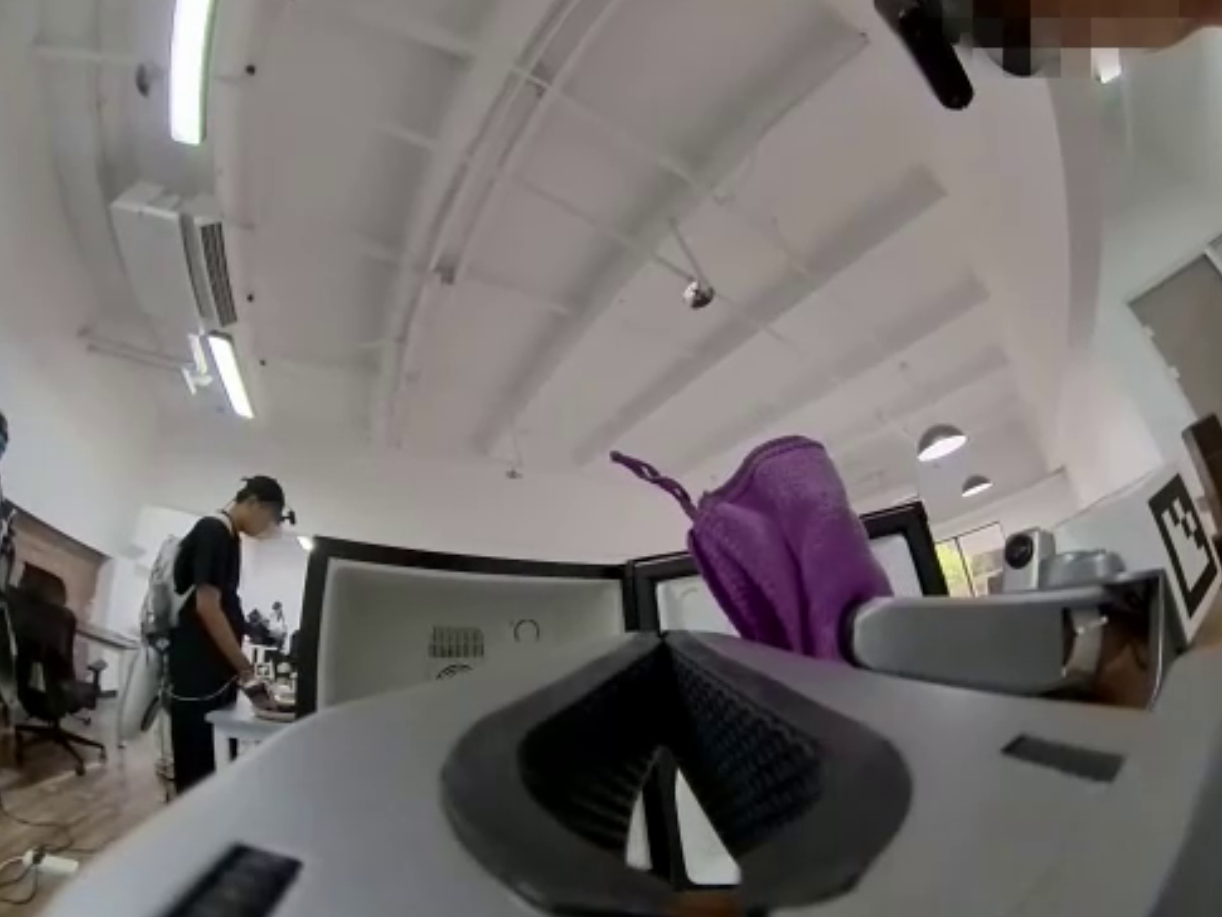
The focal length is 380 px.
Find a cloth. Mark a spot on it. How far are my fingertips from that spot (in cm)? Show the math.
Where the fingertips would meet: pixel (686, 611), depth ~ 11.0 cm
Cloth: pixel (792, 535), depth ~ 13.3 cm
Forward = object depth - fingertip depth = 13.3 - 11.0 = 2.3 cm
Right of the fingertips ~ 4.0 cm
Down from the fingertips ~ -1.7 cm
Distance = sqrt(forward**2 + right**2 + down**2) = sqrt(2.3**2 + 4.0**2 + (-1.7)**2) = 4.9 cm
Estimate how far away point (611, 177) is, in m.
2.234
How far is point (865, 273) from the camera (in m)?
3.018
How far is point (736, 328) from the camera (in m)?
3.538
